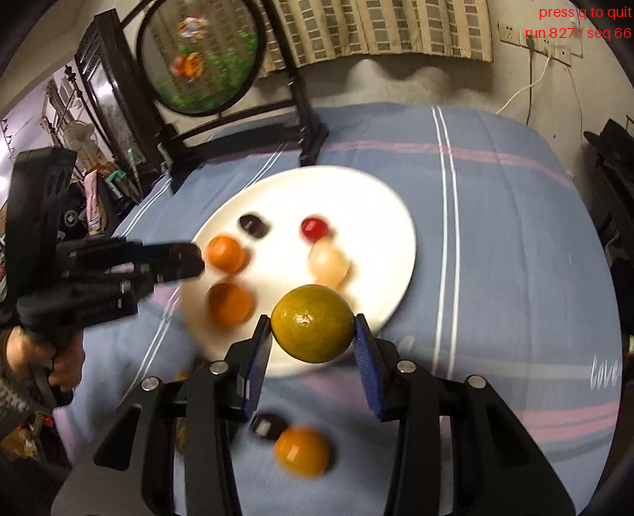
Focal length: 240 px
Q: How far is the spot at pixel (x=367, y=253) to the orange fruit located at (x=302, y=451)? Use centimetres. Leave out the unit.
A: 18.3
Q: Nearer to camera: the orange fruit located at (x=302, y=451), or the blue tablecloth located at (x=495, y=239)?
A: orange fruit
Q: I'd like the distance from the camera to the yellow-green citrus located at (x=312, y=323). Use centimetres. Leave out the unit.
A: 10.1
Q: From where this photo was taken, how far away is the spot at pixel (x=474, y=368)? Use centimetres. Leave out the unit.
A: 14.2
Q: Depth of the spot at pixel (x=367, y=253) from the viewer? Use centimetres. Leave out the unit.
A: 23.6
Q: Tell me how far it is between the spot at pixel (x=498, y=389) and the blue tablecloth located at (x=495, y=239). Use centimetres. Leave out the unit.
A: 14.6
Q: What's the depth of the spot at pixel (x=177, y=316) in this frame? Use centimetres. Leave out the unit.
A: 26.1
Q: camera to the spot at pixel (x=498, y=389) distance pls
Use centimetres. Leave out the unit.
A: 12.3
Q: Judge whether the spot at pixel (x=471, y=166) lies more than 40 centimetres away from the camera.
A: No
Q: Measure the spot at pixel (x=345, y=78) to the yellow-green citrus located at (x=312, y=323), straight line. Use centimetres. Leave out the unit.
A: 104.3
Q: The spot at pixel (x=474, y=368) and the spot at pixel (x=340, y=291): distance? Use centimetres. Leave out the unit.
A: 13.7
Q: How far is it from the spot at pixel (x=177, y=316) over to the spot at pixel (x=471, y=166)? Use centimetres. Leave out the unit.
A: 42.6
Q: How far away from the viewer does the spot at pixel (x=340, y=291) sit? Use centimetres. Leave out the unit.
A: 22.1
